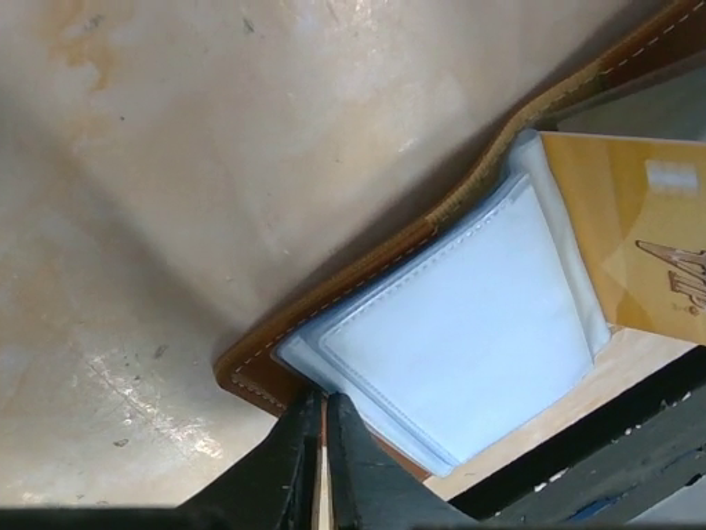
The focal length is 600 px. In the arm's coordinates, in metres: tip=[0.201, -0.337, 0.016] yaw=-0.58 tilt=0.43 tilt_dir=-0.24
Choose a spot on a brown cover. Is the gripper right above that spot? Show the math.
Brown cover: at (251, 366)
Going straight down, the gripper lands at: (312, 394)
Error right in the picture ≈ -0.015 m
Error up in the picture ≈ 0.019 m
Picture right, in the arm's axes = (cos(yaw), sin(yaw)) = (cos(-0.58), sin(-0.58)) = (0.836, -0.548)
Picture up, in the arm's axes = (-sin(yaw), cos(yaw)) = (0.548, 0.836)
Move = error right * picture right + error up * picture up = -0.015 * (0.836, -0.548) + 0.019 * (0.548, 0.836) = (-0.002, 0.024) m
New position = tip + move = (0.201, -0.337) + (-0.002, 0.024) = (0.199, -0.313) m
Distance to move = sqrt((-0.002)^2 + 0.024^2) = 0.024 m
Lined up (within 0.02 m)? 0.024 >= 0.02, so no
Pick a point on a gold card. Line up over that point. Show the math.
Gold card: at (681, 206)
Going straight down, the gripper lands at: (312, 394)
Error right in the picture ≈ 0.070 m
Error up in the picture ≈ 0.053 m
Picture right, in the arm's axes = (cos(yaw), sin(yaw)) = (cos(-0.58), sin(-0.58)) = (0.836, -0.548)
Picture up, in the arm's axes = (-sin(yaw), cos(yaw)) = (0.548, 0.836)
Move = error right * picture right + error up * picture up = 0.070 * (0.836, -0.548) + 0.053 * (0.548, 0.836) = (0.088, 0.006) m
New position = tip + move = (0.201, -0.337) + (0.088, 0.006) = (0.289, -0.331) m
Distance to move = sqrt(0.088^2 + 0.006^2) = 0.088 m
Lined up already (within 0.02 m)? 0.088 >= 0.02, so no
